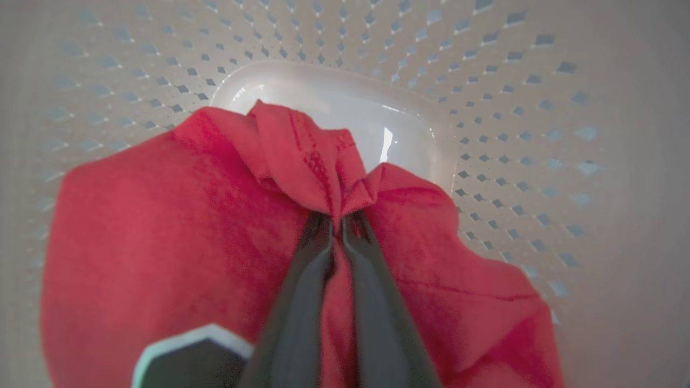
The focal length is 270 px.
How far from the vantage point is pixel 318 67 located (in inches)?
6.56

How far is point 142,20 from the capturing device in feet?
0.363

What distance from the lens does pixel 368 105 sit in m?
0.182

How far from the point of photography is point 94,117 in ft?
0.386

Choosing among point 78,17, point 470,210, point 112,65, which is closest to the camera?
point 78,17

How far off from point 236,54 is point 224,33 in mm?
20

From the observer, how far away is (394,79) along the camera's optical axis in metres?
0.154

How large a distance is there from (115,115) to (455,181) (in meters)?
0.188

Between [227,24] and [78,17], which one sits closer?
[78,17]

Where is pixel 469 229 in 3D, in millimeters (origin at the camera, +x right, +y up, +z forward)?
(71, -25, 149)

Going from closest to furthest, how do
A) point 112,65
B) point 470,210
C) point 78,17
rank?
1. point 78,17
2. point 112,65
3. point 470,210

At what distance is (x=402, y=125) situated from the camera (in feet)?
0.594

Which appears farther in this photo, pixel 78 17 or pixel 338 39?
pixel 338 39

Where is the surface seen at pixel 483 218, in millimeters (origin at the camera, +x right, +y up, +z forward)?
(74, -18, 139)

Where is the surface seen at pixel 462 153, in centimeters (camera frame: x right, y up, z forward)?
(6.9, 1.9, 15.3)

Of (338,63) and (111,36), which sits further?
(338,63)

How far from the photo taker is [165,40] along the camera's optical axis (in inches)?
5.01

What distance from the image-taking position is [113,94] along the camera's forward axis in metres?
0.122

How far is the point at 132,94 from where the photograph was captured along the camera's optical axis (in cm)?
13.2

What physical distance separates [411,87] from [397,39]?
0.122ft

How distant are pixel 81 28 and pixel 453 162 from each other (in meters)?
0.187

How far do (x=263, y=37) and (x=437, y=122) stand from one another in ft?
0.370

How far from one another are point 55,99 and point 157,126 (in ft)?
0.181
